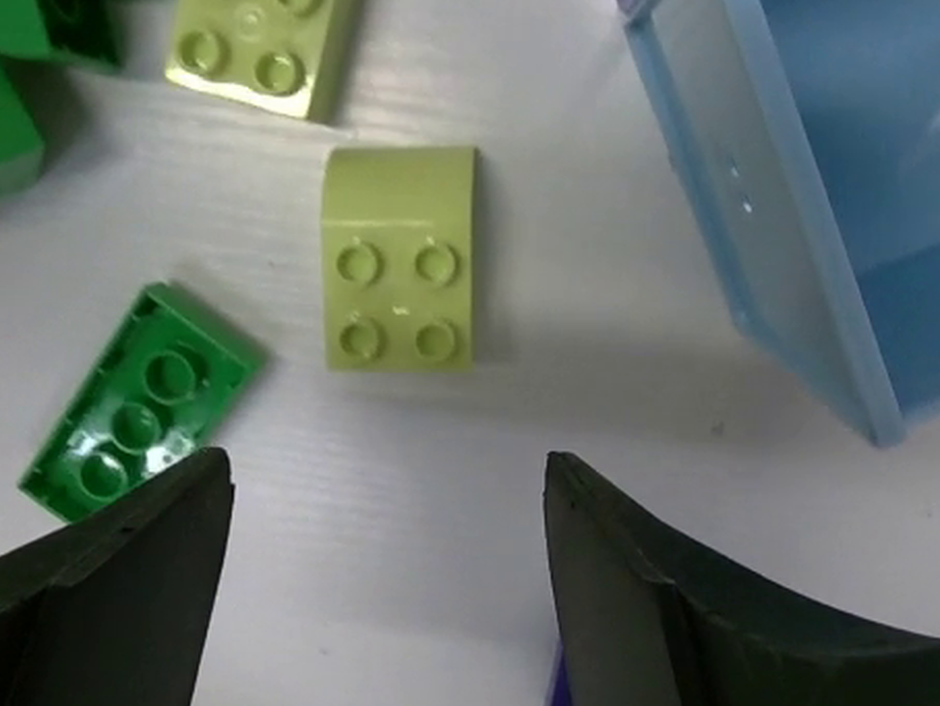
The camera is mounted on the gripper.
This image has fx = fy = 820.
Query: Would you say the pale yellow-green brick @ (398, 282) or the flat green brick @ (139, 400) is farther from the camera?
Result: flat green brick
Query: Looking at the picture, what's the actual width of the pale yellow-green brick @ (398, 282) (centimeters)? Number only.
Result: 3.1
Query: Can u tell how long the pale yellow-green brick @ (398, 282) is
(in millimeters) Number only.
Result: 48
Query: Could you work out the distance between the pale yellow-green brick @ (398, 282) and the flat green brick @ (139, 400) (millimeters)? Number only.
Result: 73
